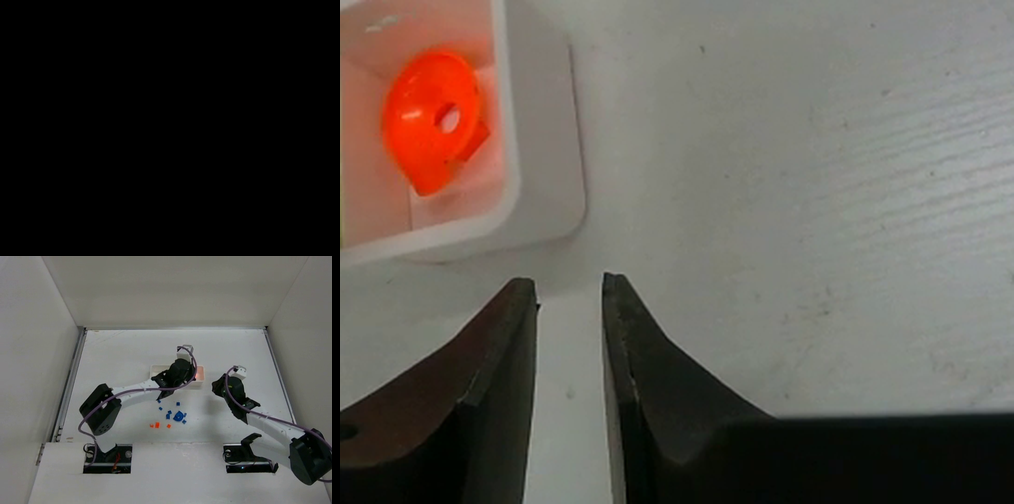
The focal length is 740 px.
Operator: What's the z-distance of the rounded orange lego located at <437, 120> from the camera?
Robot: Around 27.1 centimeters.
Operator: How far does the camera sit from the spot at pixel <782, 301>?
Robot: It's about 23.7 centimeters away.
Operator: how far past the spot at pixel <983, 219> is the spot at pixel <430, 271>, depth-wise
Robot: The spot at pixel <430, 271> sits 7.3 centimeters further back.
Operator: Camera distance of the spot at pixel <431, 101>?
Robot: The camera is 27.2 centimeters from the spot at pixel <431, 101>.
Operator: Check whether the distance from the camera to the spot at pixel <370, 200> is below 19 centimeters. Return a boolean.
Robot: false
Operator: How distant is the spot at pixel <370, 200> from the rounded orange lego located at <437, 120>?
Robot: 4.0 centimeters or so.
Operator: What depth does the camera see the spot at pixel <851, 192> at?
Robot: Estimated at 23.2 centimeters.
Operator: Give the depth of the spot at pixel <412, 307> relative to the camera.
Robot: Close to 29.2 centimeters.
